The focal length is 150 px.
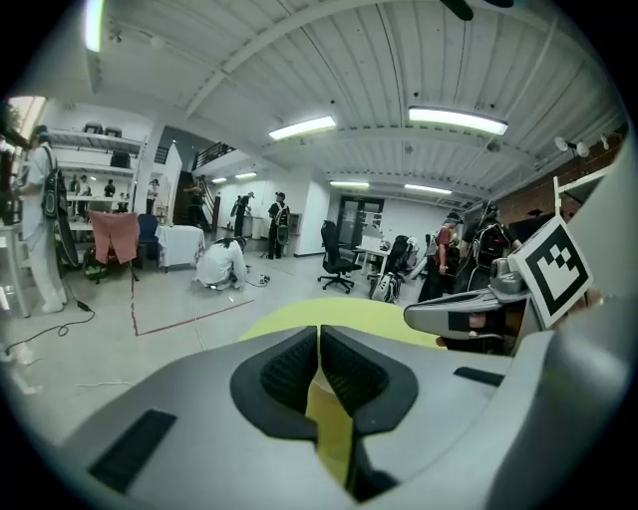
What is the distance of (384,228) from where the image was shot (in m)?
5.045

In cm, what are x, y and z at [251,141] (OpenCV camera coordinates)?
(-176.0, -296.0, 328.4)

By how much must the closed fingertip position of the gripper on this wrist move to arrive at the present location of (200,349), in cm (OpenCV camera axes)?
(-91.1, 68.6, 76.5)

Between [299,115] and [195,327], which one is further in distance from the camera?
[299,115]

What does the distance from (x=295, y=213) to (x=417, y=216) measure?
4163mm

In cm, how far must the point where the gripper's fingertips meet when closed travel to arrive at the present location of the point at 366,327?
30.5

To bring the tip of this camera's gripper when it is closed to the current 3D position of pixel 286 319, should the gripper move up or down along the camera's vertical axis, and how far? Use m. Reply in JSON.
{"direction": "down", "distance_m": 0.102}

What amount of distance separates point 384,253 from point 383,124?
2346 mm

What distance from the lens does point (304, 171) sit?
14.773 ft

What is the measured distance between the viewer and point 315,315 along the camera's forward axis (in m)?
0.378

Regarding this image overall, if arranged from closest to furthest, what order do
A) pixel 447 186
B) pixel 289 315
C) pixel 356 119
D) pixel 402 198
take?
pixel 289 315
pixel 356 119
pixel 447 186
pixel 402 198

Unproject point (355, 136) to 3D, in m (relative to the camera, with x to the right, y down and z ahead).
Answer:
(0.701, -2.209, 2.406)

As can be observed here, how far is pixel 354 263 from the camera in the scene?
8.244ft

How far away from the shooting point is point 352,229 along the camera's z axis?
5400 mm

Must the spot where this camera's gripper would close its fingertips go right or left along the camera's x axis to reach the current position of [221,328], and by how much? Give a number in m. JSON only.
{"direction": "left", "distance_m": 0.887}

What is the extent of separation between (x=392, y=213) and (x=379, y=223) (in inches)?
23.11

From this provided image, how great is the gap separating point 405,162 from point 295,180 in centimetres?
328.3

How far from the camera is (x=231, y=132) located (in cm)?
276.3

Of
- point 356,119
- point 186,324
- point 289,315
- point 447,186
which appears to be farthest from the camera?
point 447,186

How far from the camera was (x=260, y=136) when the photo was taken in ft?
9.958

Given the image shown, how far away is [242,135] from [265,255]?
3.227 meters

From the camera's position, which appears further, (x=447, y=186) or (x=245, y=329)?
(x=447, y=186)

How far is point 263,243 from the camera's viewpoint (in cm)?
467.0

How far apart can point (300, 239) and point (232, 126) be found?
353.9cm

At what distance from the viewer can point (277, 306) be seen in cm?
175.0

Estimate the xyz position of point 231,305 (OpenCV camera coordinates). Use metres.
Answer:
(-0.983, 0.592, 1.537)

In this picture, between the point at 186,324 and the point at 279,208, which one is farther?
the point at 279,208
